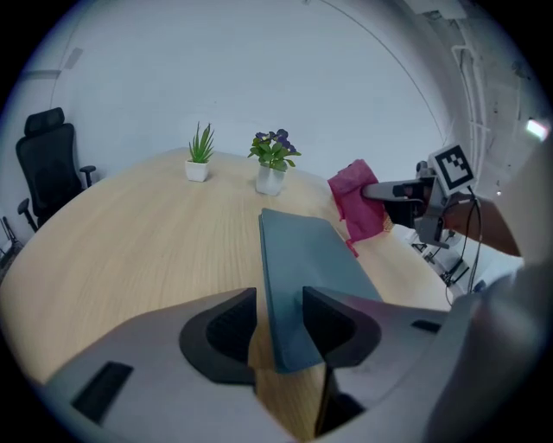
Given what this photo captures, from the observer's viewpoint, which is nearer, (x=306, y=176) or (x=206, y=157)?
(x=206, y=157)

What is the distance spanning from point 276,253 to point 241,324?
0.09 m

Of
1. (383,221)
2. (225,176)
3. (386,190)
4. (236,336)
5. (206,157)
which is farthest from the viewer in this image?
(225,176)

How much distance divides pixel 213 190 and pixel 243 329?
267 millimetres

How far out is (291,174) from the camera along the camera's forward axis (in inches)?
25.44

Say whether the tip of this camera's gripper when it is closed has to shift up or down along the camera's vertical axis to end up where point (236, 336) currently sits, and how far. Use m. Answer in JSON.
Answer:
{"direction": "down", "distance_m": 0.025}

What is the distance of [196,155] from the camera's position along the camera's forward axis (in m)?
0.25

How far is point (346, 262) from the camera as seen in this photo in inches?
7.17

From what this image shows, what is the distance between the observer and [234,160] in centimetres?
58.1

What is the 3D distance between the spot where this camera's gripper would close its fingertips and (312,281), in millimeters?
46

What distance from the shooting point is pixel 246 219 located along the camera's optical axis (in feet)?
0.72

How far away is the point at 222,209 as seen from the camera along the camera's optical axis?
22.2 centimetres

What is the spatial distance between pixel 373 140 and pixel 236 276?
4.465 feet

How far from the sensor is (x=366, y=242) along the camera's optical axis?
283 mm

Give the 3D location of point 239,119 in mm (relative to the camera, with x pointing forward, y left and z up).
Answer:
(657, 224, 620)

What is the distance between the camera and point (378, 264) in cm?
22.3

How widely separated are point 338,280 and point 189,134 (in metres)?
1.00

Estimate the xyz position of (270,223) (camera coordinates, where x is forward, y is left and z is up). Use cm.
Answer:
(20.6, 1.1, -0.3)

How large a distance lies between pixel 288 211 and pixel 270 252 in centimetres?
14.9

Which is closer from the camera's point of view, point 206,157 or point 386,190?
point 386,190

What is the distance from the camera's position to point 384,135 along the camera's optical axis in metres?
0.83

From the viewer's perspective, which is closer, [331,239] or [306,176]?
[331,239]

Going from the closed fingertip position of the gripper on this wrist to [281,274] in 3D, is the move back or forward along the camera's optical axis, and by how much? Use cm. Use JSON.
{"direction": "forward", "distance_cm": 2.5}

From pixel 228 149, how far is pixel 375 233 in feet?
2.87

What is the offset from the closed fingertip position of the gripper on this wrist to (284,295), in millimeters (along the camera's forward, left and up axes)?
(6, 0, -18)

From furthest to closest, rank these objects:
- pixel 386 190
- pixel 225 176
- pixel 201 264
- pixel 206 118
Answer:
pixel 206 118
pixel 225 176
pixel 386 190
pixel 201 264

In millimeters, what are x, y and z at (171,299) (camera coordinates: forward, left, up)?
(87, 94, -70)
